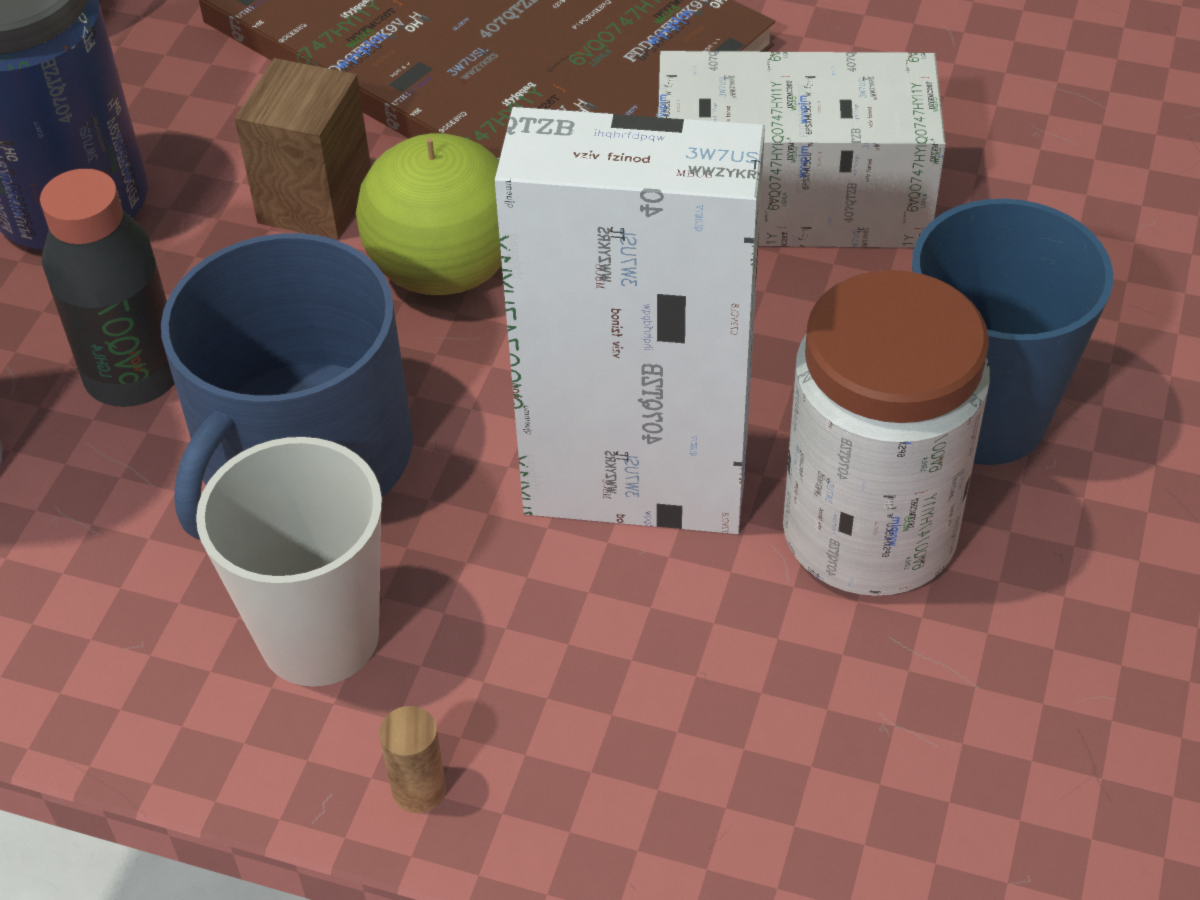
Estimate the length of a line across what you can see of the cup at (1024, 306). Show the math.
Actual size: about 8.8 cm
Endpoints: (990, 199), (1056, 407)
Apparent size = sqrt((1056 - 990)^2 + (407 - 199)^2) = 218 px
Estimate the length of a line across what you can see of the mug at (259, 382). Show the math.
Actual size: about 8.8 cm
Endpoints: (178, 395), (401, 361)
Apparent size = sqrt((401 - 178)^2 + (395 - 361)^2) = 226 px
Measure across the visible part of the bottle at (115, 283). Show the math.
Actual size: about 4.4 cm
Endpoints: (55, 304), (157, 270)
Apparent size = sqrt((157 - 55)^2 + (304 - 270)^2) = 108 px
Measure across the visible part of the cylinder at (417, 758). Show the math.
Actual size: about 1.9 cm
Endpoints: (386, 765), (440, 754)
Apparent size = sqrt((440 - 386)^2 + (765 - 754)^2) = 55 px
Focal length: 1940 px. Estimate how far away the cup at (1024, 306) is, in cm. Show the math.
Depth = focal length * actual size / apparent size = 1940 * 8.8 / 218 = 78.3 cm
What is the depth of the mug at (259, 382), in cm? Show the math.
Depth = focal length * actual size / apparent size = 1940 * 8.8 / 226 = 75.5 cm
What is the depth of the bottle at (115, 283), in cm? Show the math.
Depth = focal length * actual size / apparent size = 1940 * 4.4 / 108 = 79.0 cm
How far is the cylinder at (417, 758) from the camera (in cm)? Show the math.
Depth = focal length * actual size / apparent size = 1940 * 1.9 / 55 = 67.0 cm
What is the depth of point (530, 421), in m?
0.750
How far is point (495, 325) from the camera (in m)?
0.866
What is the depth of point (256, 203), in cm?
90.1
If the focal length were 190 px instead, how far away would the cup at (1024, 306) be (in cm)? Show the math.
Depth = focal length * actual size / apparent size = 190 * 8.8 / 218 = 7.7 cm
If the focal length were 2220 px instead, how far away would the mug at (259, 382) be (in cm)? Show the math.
Depth = focal length * actual size / apparent size = 2220 * 8.8 / 226 = 86.4 cm
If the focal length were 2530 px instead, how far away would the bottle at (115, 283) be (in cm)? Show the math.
Depth = focal length * actual size / apparent size = 2530 * 4.4 / 108 = 103.1 cm
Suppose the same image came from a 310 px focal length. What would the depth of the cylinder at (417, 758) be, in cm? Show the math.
Depth = focal length * actual size / apparent size = 310 * 1.9 / 55 = 10.7 cm
